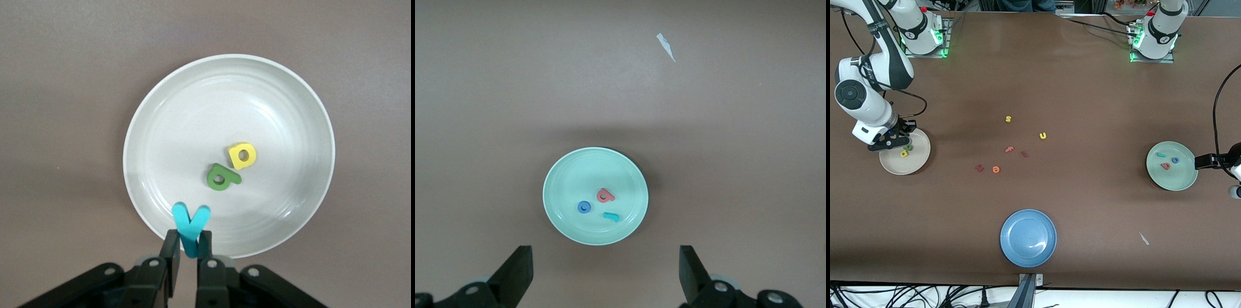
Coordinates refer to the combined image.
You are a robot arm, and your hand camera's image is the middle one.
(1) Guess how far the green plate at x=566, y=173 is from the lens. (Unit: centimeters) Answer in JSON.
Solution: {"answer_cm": 47.9}
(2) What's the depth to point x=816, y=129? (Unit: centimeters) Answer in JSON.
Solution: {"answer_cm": 46.3}
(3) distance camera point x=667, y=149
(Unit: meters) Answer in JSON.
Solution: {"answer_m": 0.474}
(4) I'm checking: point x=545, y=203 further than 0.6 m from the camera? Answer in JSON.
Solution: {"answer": false}
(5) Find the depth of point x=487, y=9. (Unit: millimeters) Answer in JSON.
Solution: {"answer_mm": 422}
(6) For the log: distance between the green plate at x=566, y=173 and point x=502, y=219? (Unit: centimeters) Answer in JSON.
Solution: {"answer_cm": 17.3}
